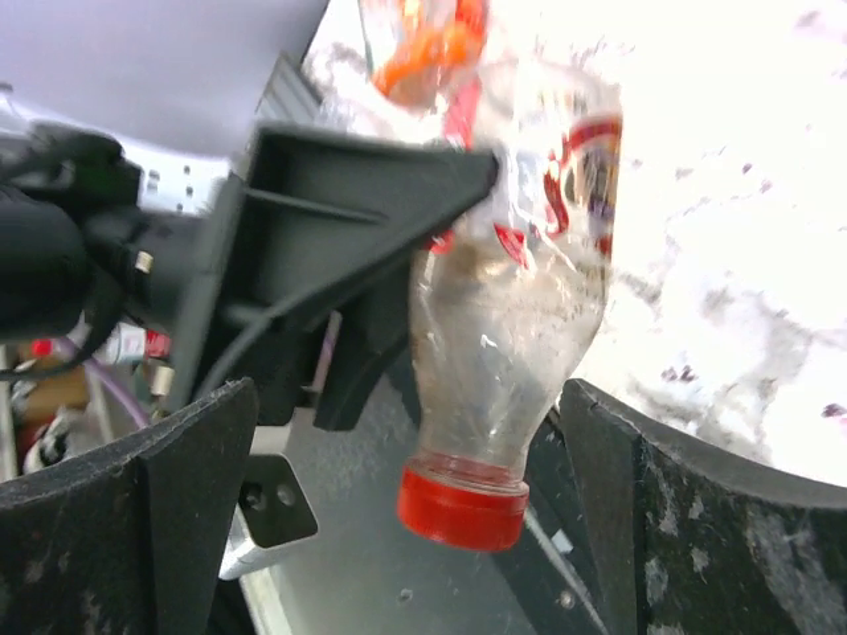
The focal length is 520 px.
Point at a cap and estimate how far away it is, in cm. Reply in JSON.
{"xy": [457, 516], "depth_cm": 14.9}
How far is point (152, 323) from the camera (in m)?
0.212
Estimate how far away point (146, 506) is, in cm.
9.0
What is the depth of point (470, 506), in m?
0.150
